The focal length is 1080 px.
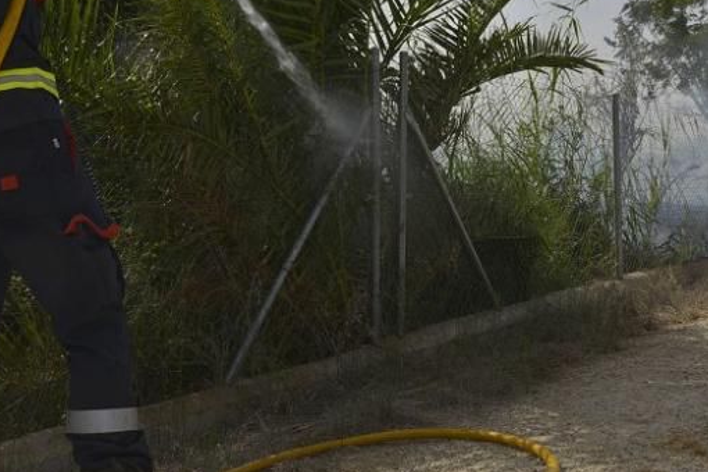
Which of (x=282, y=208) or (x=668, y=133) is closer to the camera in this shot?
(x=282, y=208)

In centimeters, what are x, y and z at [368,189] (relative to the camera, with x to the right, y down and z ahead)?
(7, -24, 551)

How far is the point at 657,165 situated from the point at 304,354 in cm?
505

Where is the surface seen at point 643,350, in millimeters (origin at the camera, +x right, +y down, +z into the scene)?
(1510, 596, 5650)

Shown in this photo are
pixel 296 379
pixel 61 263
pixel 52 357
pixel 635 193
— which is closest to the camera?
pixel 61 263

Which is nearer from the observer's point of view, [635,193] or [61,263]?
[61,263]

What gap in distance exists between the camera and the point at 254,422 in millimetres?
4342

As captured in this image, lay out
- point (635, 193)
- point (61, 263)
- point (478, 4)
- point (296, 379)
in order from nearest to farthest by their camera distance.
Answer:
point (61, 263) < point (296, 379) < point (478, 4) < point (635, 193)

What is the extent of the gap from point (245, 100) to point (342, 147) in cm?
77

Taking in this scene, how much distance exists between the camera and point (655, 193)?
9020 mm

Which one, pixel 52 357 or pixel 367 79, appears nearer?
pixel 52 357

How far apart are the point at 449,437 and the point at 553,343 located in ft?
6.18

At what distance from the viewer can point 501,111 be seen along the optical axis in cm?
735

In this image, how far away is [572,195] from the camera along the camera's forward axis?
813 centimetres

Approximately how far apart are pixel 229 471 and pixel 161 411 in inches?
24.2

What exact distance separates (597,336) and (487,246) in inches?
37.1

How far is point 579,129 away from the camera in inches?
328

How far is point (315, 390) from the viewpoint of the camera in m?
4.76

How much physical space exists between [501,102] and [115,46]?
3.32 m

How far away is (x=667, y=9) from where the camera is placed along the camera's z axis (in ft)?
84.0

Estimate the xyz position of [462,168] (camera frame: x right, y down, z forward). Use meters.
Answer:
(0.69, -0.43, 6.82)

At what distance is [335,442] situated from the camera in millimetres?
3898

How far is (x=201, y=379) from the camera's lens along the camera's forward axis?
15.1 ft
